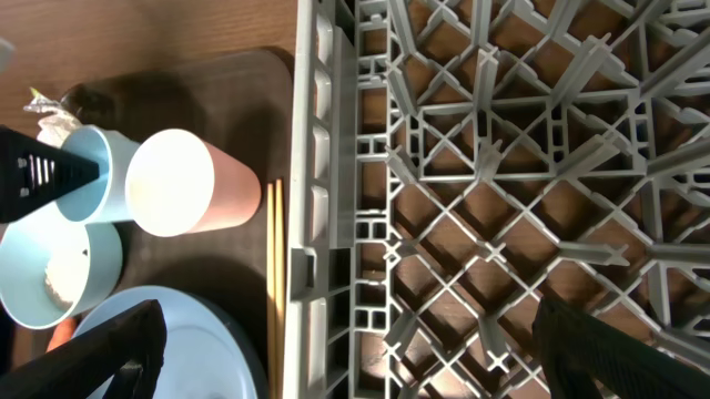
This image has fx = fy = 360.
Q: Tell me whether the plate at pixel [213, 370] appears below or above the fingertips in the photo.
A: The plate at pixel [213, 370] appears below the fingertips in the photo.
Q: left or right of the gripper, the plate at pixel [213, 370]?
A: Left!
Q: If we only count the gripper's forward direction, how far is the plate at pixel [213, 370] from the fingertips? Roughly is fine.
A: Around 15 centimetres to go.
